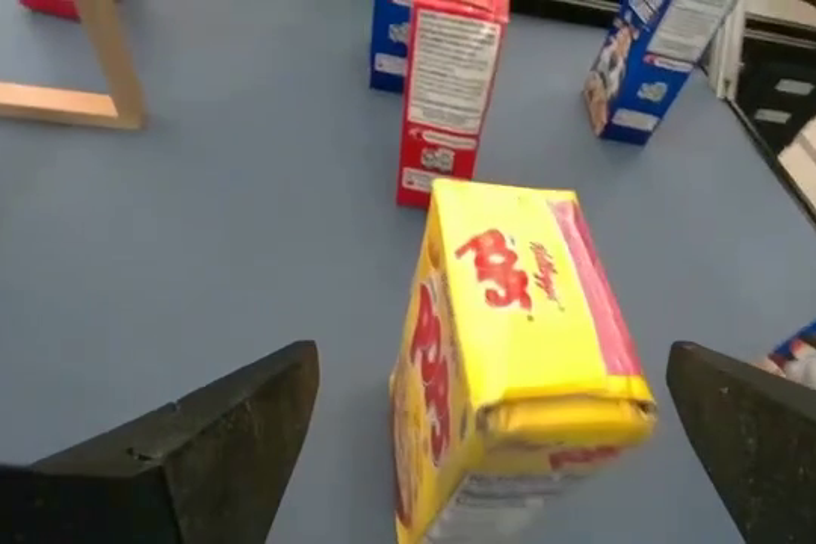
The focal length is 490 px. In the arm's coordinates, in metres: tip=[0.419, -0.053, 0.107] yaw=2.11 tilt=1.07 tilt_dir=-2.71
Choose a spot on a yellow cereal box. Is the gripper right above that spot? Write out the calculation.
Yellow cereal box: pixel (523, 401)
Spot straight below the gripper: (496, 362)
Error right in the picture ≈ 0.002 m
Error up in the picture ≈ -0.014 m
Picture right, in the arm's axes = (cos(yaw), sin(yaw)) = (cos(2.11), sin(2.11)) = (-0.513, 0.858)
Picture up, in the arm's axes = (-sin(yaw), cos(yaw)) = (-0.858, -0.513)
Move = error right × picture right + error up × picture up = 0.002 × (-0.513, 0.858) + (-0.014) × (-0.858, -0.513) = (0.011, 0.009) m
Target = tip + move = (0.419, -0.053) + (0.011, 0.009) = (0.430, -0.044) m
Length of the move = √(0.011² + 0.009²) = 0.014 m
Lined up (within 0.02 m)? 0.014 < 0.02, so yes
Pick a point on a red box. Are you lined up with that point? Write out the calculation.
Red box: pixel (455, 24)
Spot straight below the gripper: (496, 362)
Error right in the picture ≈ -0.010 m
Error up in the picture ≈ 0.158 m
Picture right, in the arm's axes = (cos(yaw), sin(yaw)) = (cos(2.11), sin(2.11)) = (-0.513, 0.858)
Picture up, in the arm's axes = (-sin(yaw), cos(yaw)) = (-0.858, -0.513)
Move = error right × picture right + error up × picture up = -0.010 × (-0.513, 0.858) + 0.158 × (-0.858, -0.513) = (-0.130, -0.090) m
Target = tip + move = (0.419, -0.053) + (-0.130, -0.090) = (0.289, -0.143) m
Length of the move = √((-0.130)² + (-0.090)²) = 0.158 m
Lined up (within 0.02 m)? 0.158 ≥ 0.02, so no
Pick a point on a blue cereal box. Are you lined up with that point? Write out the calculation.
Blue cereal box: pixel (664, 29)
Spot straight below the gripper: (496, 362)
Error right in the picture ≈ 0.131 m
Error up in the picture ≈ 0.270 m
Picture right, in the arm's axes = (cos(yaw), sin(yaw)) = (cos(2.11), sin(2.11)) = (-0.513, 0.858)
Picture up, in the arm's axes = (-sin(yaw), cos(yaw)) = (-0.858, -0.513)
Move = error right × picture right + error up × picture up = 0.131 × (-0.513, 0.858) + 0.270 × (-0.858, -0.513) = (-0.299, -0.026) m
Target = tip + move = (0.419, -0.053) + (-0.299, -0.026) = (0.120, -0.079) m
Length of the move = √((-0.299)² + (-0.026)²) = 0.300 m
Lined up (within 0.02 m)? 0.300 ≥ 0.02, so no
